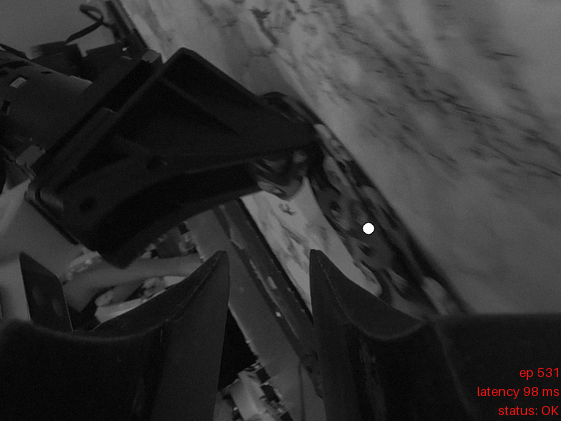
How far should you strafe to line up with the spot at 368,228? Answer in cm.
The side offset from the fingertips to the spot at 368,228 works out to 4.8 cm right.
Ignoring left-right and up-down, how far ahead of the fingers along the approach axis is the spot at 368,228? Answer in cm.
For the fingertips to be even with the spot at 368,228, the arm must advance 2.2 cm.
